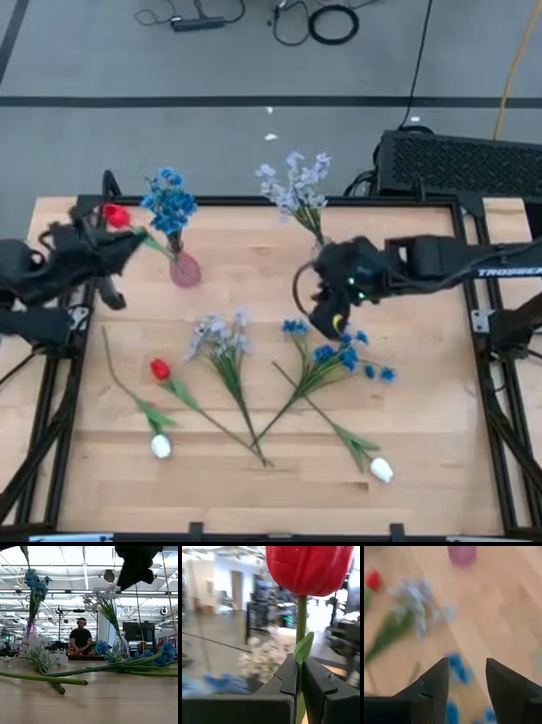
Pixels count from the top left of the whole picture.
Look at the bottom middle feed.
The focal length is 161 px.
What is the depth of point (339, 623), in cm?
133.6
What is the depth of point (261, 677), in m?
0.400
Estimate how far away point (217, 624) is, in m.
4.932
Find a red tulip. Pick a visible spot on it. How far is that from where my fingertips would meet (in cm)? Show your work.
Where the fingertips would meet: at (299, 664), depth ≈ 11.0 cm
Red tulip: at (309, 568), depth ≈ 7.9 cm
Ahead = object depth − fingertip depth = 7.9 − 11.0 = -3.1 cm
Right of the fingertips ≈ 0.2 cm
Down from the fingertips ≈ -5.3 cm
Total distance = √(ahead² + right² + down²) = √((-3.1)² + 0.2² + (-5.3)²) = 6.1 cm
